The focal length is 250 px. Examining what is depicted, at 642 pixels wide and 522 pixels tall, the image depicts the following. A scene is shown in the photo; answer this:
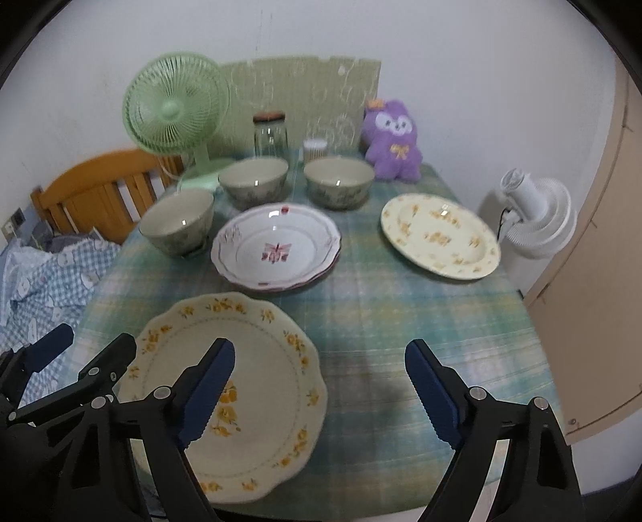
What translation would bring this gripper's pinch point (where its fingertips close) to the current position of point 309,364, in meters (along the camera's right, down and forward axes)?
(-0.010, 0.045, 0.084)

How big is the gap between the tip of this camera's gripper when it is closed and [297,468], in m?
0.114

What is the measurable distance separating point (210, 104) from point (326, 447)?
1.720 ft

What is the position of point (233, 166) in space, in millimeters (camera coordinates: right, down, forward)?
(-163, -207, 422)

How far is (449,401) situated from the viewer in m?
0.066

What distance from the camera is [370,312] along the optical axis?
28.9cm

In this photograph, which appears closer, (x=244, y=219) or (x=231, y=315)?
(x=231, y=315)

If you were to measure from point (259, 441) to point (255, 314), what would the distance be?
130mm

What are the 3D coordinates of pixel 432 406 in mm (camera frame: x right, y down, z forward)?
(43, 51, 78)

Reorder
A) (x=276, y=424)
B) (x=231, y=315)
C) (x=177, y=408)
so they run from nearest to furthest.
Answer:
(x=177, y=408)
(x=276, y=424)
(x=231, y=315)

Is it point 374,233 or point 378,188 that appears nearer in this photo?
point 374,233

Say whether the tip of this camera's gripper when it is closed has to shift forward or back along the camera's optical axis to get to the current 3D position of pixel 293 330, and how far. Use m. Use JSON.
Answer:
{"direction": "forward", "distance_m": 0.104}

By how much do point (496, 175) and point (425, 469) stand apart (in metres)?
0.865

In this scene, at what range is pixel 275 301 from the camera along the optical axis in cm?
29.8

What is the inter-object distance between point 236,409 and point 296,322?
0.120m

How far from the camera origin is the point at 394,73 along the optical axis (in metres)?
0.445

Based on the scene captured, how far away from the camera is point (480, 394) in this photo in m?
0.064

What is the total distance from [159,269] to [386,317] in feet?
1.117

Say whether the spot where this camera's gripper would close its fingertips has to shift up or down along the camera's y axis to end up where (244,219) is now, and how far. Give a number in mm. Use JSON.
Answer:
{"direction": "up", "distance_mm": 123}

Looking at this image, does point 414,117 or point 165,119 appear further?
point 414,117

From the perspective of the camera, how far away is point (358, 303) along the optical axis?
0.979ft

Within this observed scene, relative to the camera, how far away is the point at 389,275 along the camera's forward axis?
0.330m

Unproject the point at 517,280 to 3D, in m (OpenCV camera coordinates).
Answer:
(1.104, 0.033, 1.048)

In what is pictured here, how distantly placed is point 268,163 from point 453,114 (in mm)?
531

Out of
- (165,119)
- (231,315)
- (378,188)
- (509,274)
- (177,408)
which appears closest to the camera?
(177,408)

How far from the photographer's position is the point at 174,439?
0.162 ft

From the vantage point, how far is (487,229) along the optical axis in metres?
0.361
